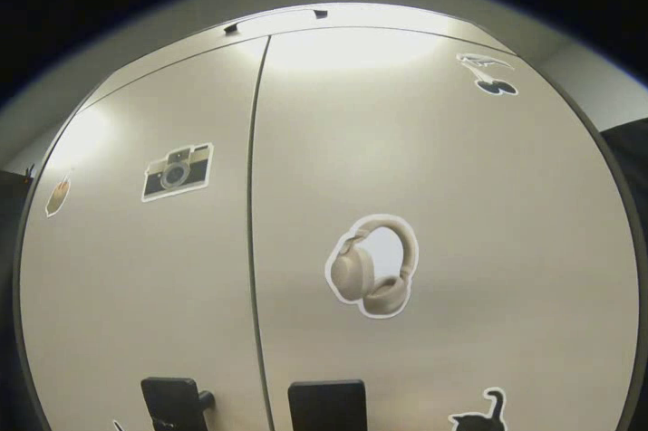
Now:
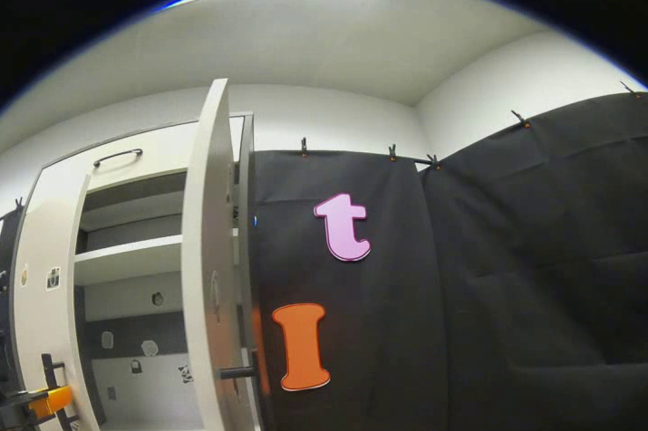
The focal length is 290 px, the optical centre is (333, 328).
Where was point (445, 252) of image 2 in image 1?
hidden
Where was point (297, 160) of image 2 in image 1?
hidden
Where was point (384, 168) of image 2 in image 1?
hidden
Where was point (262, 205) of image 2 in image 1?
hidden
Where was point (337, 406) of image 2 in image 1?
hidden
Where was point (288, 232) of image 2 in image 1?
hidden
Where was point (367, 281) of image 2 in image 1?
hidden
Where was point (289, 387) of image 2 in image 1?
hidden
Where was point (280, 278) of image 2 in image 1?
hidden
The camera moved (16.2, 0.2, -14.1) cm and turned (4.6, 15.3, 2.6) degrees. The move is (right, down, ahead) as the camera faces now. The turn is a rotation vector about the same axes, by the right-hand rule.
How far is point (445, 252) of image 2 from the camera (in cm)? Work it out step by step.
Same point in image 1: hidden, so can't triangulate
Depth by eye ≈ 116.2 cm
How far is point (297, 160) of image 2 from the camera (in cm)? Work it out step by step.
Same point in image 1: hidden, so can't triangulate
Depth by eye ≈ 96.4 cm
